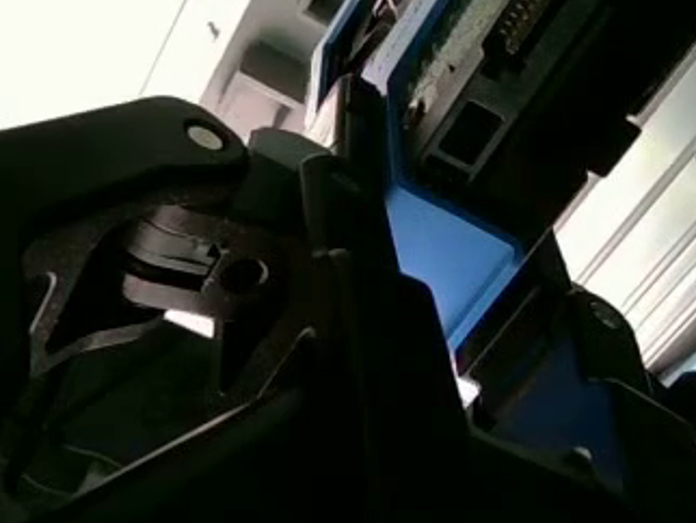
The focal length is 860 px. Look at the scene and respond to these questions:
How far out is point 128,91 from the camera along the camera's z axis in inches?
19.19

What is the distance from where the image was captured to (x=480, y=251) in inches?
5.34

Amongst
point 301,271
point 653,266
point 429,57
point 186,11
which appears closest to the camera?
point 301,271

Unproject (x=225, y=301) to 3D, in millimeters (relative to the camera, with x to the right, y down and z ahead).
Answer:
(-16, 5, 111)

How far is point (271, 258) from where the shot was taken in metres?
0.112

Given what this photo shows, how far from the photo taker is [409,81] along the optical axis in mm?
155

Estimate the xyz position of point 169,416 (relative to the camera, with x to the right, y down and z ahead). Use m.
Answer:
(-0.354, 0.306, 1.719)

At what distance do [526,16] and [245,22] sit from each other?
0.355 meters

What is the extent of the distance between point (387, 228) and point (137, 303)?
33 millimetres

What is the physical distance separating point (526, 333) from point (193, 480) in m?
0.074

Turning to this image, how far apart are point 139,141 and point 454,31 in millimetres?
66

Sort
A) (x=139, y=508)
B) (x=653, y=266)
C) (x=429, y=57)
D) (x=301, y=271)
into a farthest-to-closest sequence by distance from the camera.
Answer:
(x=653, y=266), (x=429, y=57), (x=301, y=271), (x=139, y=508)

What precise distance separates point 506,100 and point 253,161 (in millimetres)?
41

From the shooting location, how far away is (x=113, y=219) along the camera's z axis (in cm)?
9.6

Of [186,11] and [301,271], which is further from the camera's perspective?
[186,11]

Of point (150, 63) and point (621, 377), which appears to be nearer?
point (621, 377)

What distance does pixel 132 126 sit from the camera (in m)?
0.104

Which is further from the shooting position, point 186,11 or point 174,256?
point 186,11

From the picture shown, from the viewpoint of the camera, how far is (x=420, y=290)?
3.86 inches

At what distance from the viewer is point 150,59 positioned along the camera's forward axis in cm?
47.7

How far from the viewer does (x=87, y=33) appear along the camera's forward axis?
1.537ft

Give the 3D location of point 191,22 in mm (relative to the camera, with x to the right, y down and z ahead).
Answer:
(-86, -131, 466)
